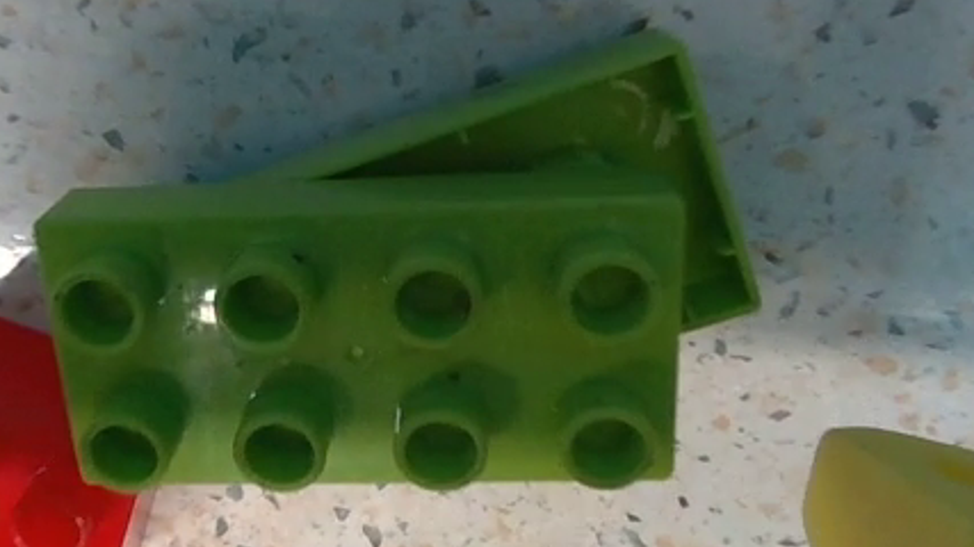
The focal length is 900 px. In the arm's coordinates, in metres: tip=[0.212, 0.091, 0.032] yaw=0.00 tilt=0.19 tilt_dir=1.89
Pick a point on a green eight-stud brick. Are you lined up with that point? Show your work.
Green eight-stud brick: at (366, 363)
Spot straight below the gripper: (395, 474)
Gap right in the picture ~ -0.003 m
Gap up in the picture ~ 0.012 m
Picture right, in the arm's axes = (cos(yaw), sin(yaw)) = (cos(0.00), sin(0.00)) = (1.000, 0.000)
Picture up, in the arm's axes = (-sin(yaw), cos(yaw)) = (0.000, 1.000)
Move = gap right * picture right + gap up * picture up = -0.003 * (1.000, 0.000) + 0.012 * (0.000, 1.000) = (-0.003, 0.012) m
Goal = tip + move = (0.212, 0.091) + (-0.003, 0.012) = (0.209, 0.103) m
Length of the move = sqrt((-0.003)**2 + 0.012**2) = 0.012 m
Lined up (within 0.02 m)? 0.012 < 0.02, so yes
